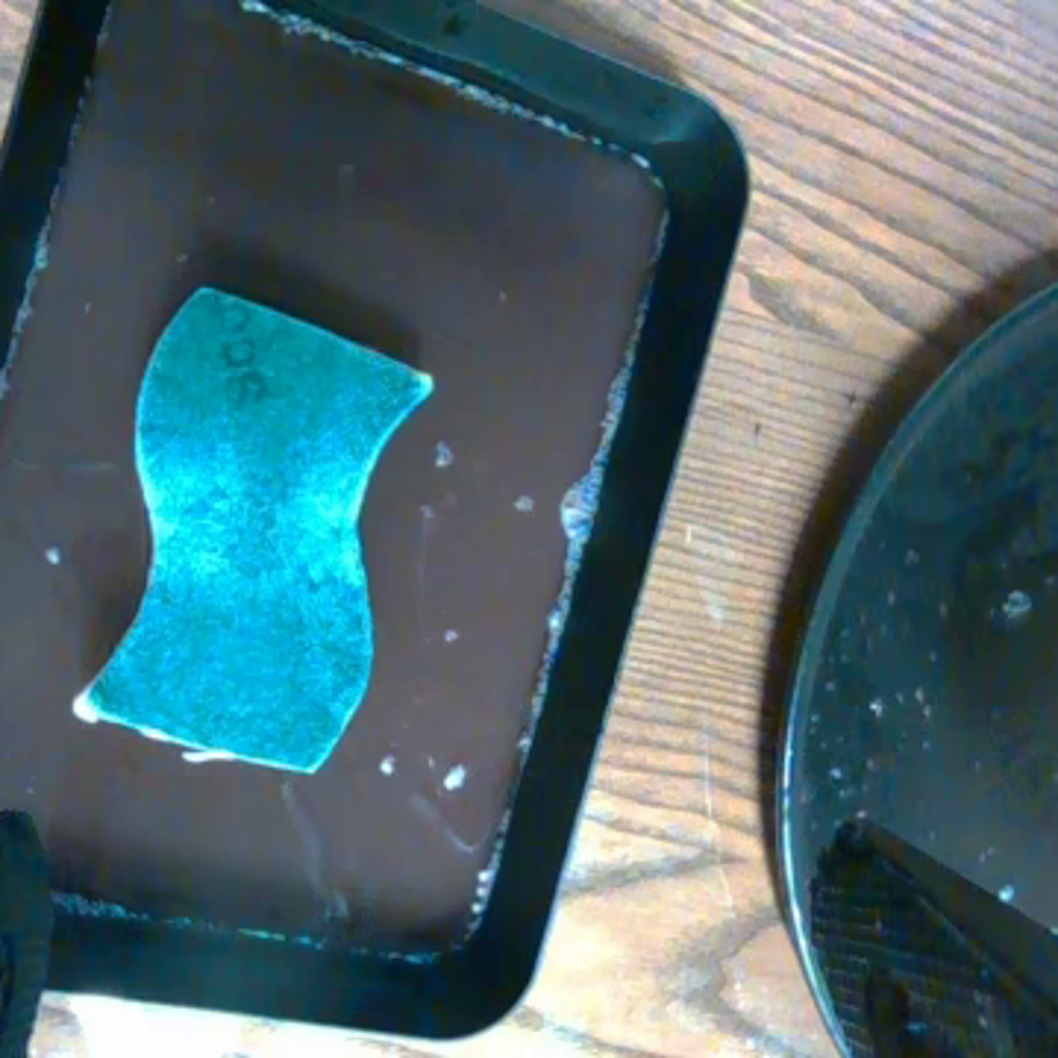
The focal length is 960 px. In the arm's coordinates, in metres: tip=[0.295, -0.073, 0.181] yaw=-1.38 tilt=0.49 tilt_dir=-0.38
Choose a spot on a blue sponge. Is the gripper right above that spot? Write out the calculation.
Blue sponge: at (257, 530)
Spot straight below the gripper: (256, 627)
Error right in the picture ≈ 0.000 m
Error up in the picture ≈ 0.025 m
Picture right, in the arm's axes = (cos(yaw), sin(yaw)) = (cos(-1.38), sin(-1.38)) = (0.190, -0.982)
Picture up, in the arm's axes = (-sin(yaw), cos(yaw)) = (0.982, 0.190)
Move = error right · picture right + error up · picture up = 0.000 · (0.190, -0.982) + 0.025 · (0.982, 0.190) = (0.025, 0.005) m
Goal = tip + move = (0.295, -0.073) + (0.025, 0.005) = (0.320, -0.068) m
Distance to move = √(0.025² + 0.005²) = 0.025 m
Lined up (within 0.02 m)? 0.025 ≥ 0.02, so no
